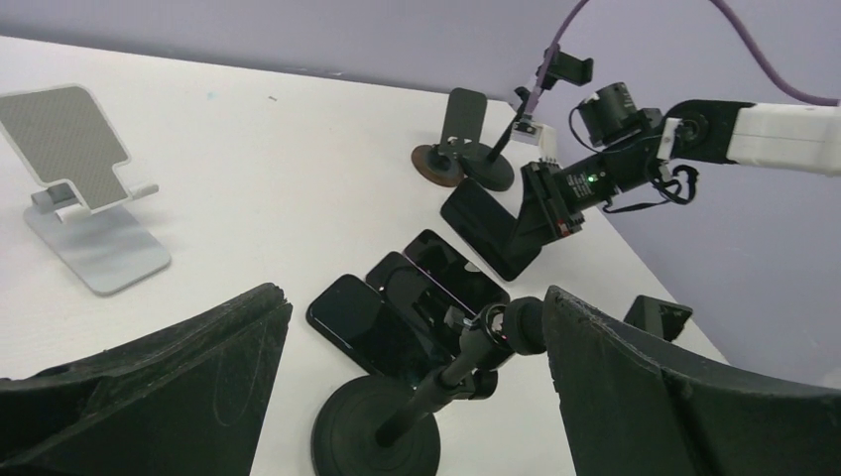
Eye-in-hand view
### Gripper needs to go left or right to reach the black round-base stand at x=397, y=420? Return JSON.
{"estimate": "left"}

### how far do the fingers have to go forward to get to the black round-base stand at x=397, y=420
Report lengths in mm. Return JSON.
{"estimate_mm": 17}

